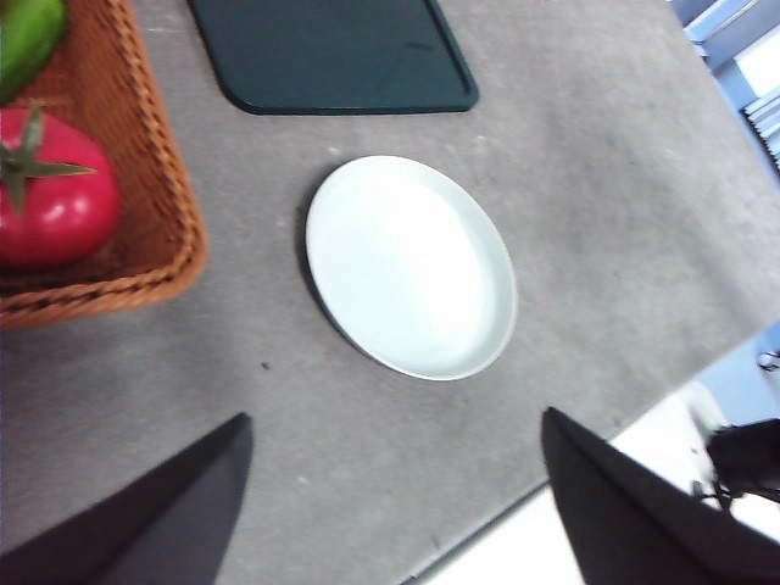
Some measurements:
The displacement from the fingertips to the green vegetable in the end-effector frame is 210 millimetres to the left, 97 millimetres up and 234 millimetres forward.
To line the gripper up with the plate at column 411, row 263, it needs to move 9 millimetres to the right.
